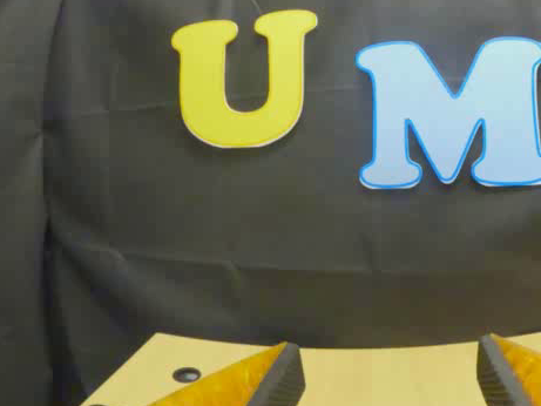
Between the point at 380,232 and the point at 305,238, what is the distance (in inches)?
6.08

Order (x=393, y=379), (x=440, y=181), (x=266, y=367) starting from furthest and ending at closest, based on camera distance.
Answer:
1. (x=440, y=181)
2. (x=393, y=379)
3. (x=266, y=367)

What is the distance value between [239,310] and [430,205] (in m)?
0.499

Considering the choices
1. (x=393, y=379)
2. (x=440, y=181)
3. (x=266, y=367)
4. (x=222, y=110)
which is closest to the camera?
(x=266, y=367)

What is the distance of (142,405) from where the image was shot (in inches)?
20.64

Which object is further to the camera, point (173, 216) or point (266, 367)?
point (173, 216)

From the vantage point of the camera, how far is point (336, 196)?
73.1 cm

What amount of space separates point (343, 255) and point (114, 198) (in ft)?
1.955

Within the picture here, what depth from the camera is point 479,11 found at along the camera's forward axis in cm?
58.0

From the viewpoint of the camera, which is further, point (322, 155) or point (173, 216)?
point (173, 216)

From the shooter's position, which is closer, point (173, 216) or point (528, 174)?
point (528, 174)

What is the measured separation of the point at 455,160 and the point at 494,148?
81mm

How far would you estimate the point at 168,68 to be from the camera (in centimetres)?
83.4

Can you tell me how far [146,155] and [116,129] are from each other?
130 mm

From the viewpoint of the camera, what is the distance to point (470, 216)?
644mm

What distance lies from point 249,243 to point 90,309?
55.3cm

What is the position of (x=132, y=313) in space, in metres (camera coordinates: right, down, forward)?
(-0.398, 0.337, 0.932)

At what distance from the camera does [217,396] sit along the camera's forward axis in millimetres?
113

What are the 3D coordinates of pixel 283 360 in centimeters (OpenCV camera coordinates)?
(0.1, 7.2, 14.0)

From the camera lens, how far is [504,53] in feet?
1.836

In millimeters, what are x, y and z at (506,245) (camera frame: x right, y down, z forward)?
(458, 108, 625)

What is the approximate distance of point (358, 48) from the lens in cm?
68.4

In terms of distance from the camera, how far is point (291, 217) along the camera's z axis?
0.766 metres
